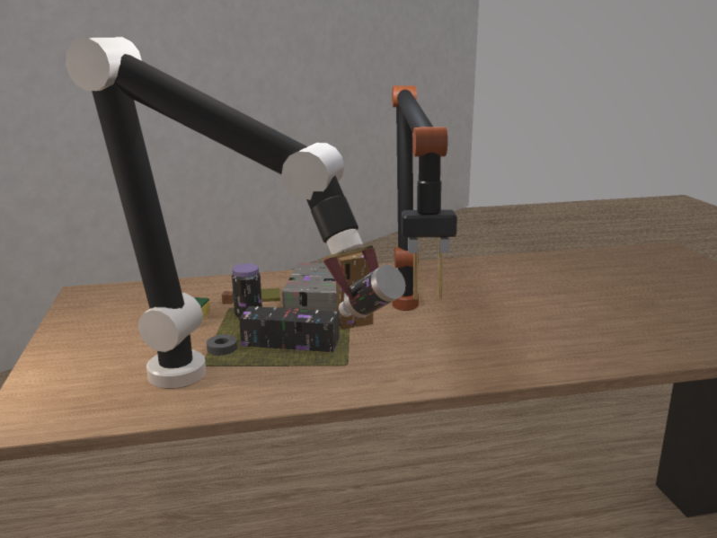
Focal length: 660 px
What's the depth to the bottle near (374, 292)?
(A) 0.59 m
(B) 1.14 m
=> (B)
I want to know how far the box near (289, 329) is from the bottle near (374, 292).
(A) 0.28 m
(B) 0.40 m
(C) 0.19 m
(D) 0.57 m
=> (B)
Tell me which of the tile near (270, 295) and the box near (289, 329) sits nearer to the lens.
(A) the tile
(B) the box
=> (B)
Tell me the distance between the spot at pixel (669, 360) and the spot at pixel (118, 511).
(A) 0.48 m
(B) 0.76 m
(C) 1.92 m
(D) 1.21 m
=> (C)
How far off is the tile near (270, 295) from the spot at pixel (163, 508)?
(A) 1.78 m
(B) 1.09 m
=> (B)
